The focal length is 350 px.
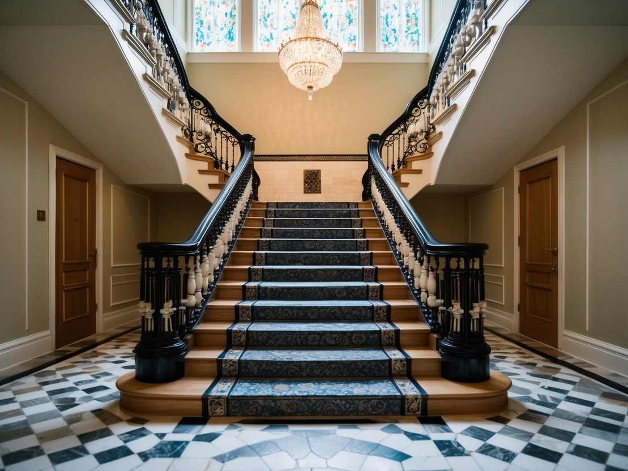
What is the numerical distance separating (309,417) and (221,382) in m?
0.63

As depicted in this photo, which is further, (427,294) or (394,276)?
(394,276)

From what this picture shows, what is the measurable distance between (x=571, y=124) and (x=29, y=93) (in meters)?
5.28

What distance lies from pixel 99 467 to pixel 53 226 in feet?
9.25

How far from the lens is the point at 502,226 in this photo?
4.84 metres

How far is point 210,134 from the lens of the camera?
17.0ft

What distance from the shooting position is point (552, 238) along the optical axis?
149 inches

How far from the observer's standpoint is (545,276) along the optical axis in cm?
394

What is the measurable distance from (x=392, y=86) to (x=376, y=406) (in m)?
6.14

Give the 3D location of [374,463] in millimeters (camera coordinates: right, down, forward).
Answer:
(287, 1092, 1684)

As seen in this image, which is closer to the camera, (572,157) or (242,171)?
(572,157)

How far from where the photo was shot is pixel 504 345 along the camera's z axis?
3817mm

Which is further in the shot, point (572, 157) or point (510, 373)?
point (572, 157)

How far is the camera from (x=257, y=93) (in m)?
6.73

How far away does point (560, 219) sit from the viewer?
3651mm

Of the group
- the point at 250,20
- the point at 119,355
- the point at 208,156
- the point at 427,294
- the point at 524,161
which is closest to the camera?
the point at 427,294

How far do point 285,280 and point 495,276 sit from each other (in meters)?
3.22

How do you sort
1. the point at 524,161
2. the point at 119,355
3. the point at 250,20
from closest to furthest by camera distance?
the point at 119,355
the point at 524,161
the point at 250,20

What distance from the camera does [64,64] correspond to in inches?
121

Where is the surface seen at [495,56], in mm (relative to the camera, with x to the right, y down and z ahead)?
(1586, -1569, 3090)

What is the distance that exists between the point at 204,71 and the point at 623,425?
7487 millimetres

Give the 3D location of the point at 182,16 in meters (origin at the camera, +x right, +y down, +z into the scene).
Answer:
(-2.53, -4.21, 6.76)

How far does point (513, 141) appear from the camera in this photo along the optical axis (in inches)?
160
